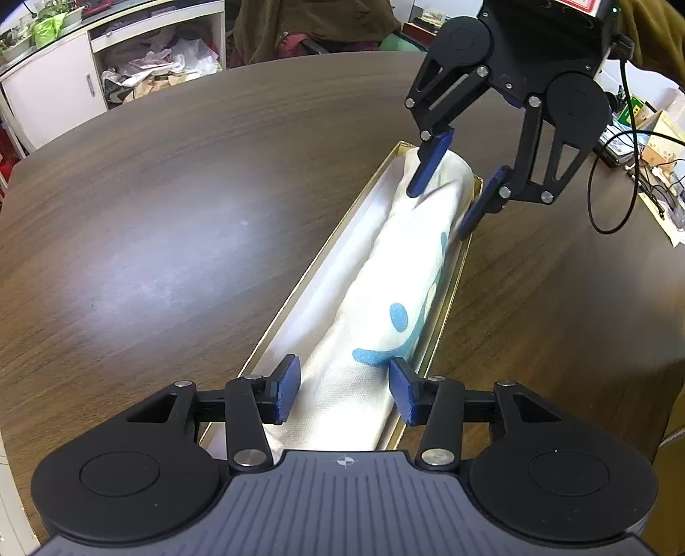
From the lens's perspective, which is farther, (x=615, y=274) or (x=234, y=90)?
(x=234, y=90)

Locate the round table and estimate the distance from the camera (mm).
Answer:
(171,193), 284 mm

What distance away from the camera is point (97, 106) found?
0.943 meters

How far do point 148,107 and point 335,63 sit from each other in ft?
1.125

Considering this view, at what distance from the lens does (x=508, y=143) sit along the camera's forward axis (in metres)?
0.429

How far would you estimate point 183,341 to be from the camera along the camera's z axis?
0.215 m

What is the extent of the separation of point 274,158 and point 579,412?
40.5cm

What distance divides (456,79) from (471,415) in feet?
0.827

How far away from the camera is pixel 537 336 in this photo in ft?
0.848

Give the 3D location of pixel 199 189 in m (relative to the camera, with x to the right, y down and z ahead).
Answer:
(-0.145, -0.100, 0.289)

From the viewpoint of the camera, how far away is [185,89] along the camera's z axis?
0.397 meters

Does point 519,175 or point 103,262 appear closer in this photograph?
point 519,175

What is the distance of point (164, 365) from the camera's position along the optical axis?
20.4 centimetres

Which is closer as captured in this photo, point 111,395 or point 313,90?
point 111,395

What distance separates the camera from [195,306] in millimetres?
230

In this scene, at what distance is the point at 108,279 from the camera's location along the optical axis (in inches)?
8.96

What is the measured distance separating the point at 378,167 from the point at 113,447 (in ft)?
1.125

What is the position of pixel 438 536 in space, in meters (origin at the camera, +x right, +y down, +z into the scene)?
(0.015, 0.040, 0.039)

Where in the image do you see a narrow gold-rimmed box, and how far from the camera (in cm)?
[300, 295], 24.4 cm
